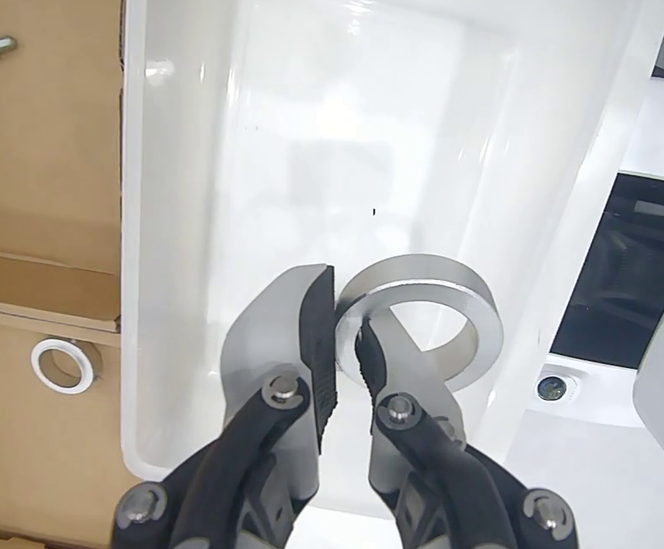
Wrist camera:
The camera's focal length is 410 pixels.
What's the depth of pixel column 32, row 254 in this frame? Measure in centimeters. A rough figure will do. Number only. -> 30
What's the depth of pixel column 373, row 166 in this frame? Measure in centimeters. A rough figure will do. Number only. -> 27
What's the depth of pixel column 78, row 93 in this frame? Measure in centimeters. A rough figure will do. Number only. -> 26
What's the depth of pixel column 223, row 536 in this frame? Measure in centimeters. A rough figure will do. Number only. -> 6
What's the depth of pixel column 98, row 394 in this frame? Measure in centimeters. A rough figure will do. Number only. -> 33
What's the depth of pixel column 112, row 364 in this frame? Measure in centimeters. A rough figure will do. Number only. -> 32
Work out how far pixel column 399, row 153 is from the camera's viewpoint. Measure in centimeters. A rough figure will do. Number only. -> 26
